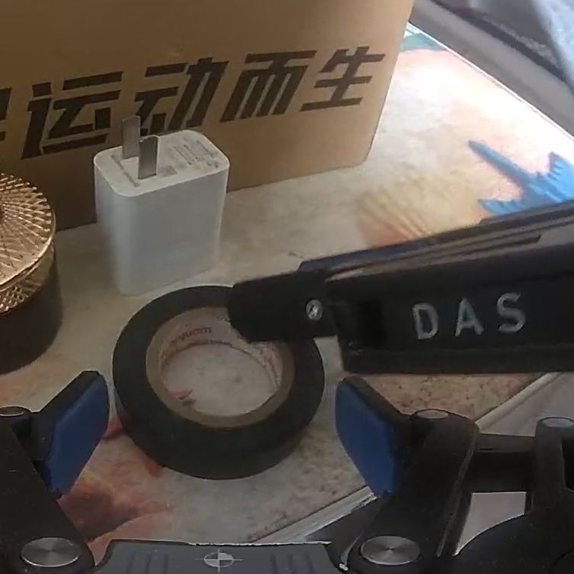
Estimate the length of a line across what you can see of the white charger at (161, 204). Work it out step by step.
Physical span ≈ 5.3 cm
Edge pixels: (161, 135), (161, 284)
Span in pixels = 284 − 135 = 149 px
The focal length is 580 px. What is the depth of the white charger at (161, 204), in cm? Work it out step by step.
Distance = focal length × physical span ÷ span in pixels = 580 × 5.3 ÷ 149 = 20.6 cm
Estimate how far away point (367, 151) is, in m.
0.278
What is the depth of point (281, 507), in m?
0.152
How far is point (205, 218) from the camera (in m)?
0.199
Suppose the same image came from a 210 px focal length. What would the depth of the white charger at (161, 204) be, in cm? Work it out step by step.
Distance = focal length × physical span ÷ span in pixels = 210 × 5.3 ÷ 149 = 7.5 cm
